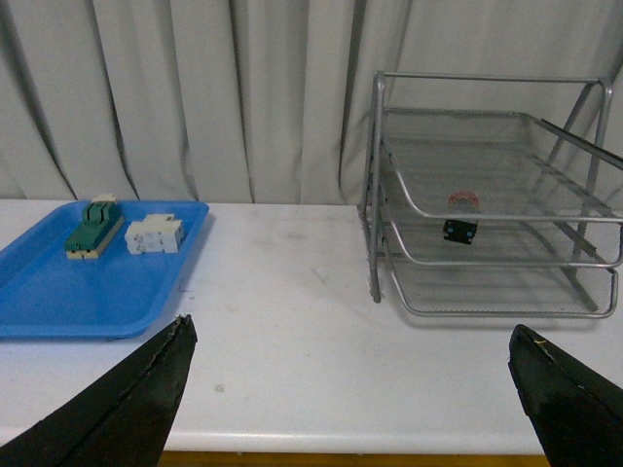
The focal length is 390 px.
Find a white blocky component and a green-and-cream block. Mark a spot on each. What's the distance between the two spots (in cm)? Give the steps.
White blocky component: pixel (154, 234), depth ≈ 59.0 cm
Green-and-cream block: pixel (93, 227), depth ≈ 60.9 cm
Difference across the image ≈ 10.5 cm
Depth difference = 60.9 - 59.0 = 1.9 cm
Straight-line distance = sqrt(difference across the image^2 + depth difference^2) = sqrt(10.5^2 + 1.9^2) = 10.7 cm
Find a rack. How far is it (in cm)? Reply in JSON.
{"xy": [375, 186], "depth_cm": 50.4}
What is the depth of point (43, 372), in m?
0.40
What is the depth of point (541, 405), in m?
0.09
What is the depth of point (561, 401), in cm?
8.0
